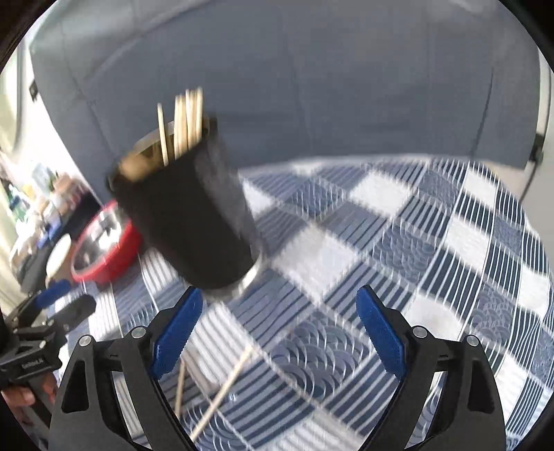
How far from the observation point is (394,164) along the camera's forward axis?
313 millimetres

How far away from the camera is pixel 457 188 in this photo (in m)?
0.25

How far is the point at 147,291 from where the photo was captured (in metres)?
0.25

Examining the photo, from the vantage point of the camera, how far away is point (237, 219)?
0.18m

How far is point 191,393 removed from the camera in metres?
0.15

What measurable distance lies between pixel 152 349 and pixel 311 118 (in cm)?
33.1

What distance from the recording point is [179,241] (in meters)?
0.16

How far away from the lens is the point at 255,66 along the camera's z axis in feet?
0.76

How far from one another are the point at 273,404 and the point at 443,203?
332 mm

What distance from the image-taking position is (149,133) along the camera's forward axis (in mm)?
314

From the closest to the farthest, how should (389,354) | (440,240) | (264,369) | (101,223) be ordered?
(389,354) → (264,369) → (440,240) → (101,223)

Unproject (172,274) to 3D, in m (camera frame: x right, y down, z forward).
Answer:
(-0.141, 0.059, 0.262)

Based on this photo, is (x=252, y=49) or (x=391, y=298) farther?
(x=252, y=49)

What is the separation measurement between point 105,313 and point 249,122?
38.0cm

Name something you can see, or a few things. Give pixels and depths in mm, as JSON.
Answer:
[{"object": "checked cloth", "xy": [398, 243], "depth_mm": 224}]

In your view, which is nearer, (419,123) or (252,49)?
(252,49)

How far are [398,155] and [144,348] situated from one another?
0.41 meters

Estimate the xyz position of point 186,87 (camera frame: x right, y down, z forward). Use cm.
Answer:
(-13.9, -22.0, 25.4)
